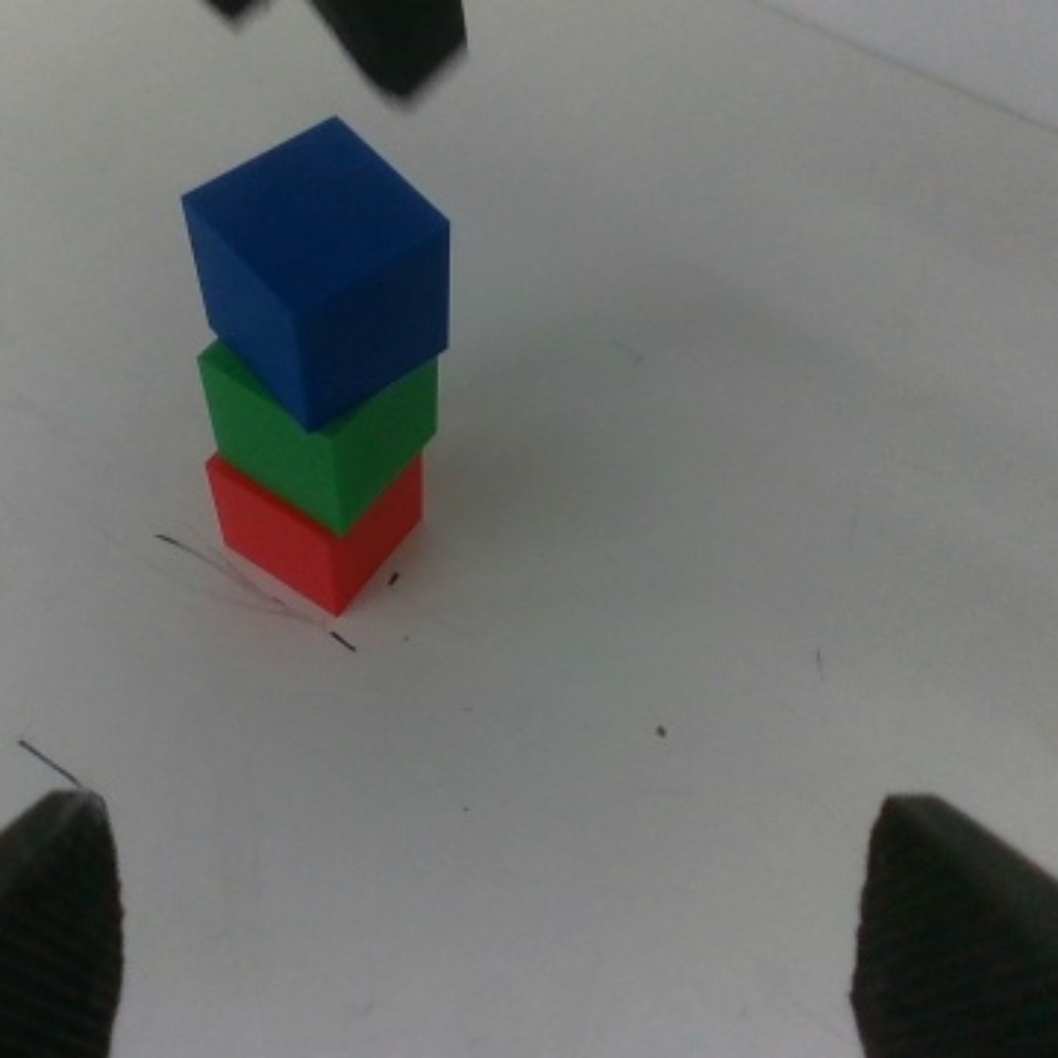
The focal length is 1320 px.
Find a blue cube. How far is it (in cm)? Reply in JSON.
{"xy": [318, 233], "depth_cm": 33.3}
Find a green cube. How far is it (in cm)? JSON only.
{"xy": [324, 468], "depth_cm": 37.3}
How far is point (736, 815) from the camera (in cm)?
40.5
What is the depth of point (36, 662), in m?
0.439
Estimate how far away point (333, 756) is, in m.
0.419
